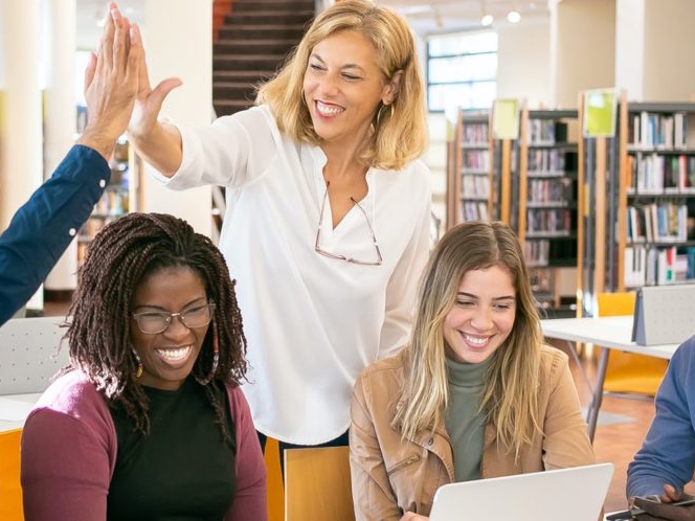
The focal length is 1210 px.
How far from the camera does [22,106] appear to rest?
1052 cm

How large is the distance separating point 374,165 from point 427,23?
54.4 feet

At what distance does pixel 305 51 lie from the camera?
227 centimetres

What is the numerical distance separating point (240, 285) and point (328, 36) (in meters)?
0.49

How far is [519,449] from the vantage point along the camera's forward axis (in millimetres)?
2284

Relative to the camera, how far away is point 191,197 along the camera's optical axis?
5.82 metres

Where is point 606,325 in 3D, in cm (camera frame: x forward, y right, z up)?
(526, 111, -28)

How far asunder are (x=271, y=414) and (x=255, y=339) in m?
0.15

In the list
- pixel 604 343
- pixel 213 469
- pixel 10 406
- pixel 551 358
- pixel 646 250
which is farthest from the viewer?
pixel 646 250

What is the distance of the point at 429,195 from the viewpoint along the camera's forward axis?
241 cm

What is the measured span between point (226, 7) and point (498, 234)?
10757 mm

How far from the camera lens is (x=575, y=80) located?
1317cm

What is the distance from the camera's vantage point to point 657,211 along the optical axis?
31.9 ft

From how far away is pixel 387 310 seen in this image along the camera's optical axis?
2425 millimetres

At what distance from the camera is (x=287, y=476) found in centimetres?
227

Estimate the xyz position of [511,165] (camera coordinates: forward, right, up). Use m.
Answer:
(10.65, 1.43, 0.83)

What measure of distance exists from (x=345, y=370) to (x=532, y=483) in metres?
0.95

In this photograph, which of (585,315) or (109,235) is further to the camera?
(585,315)

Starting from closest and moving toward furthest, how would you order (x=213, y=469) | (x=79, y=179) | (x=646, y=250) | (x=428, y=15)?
1. (x=79, y=179)
2. (x=213, y=469)
3. (x=646, y=250)
4. (x=428, y=15)

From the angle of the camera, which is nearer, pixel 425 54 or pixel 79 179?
pixel 79 179

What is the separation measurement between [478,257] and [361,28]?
0.49 m

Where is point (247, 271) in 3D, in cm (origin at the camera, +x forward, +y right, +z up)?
(225, -19, -2)

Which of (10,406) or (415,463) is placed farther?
(10,406)
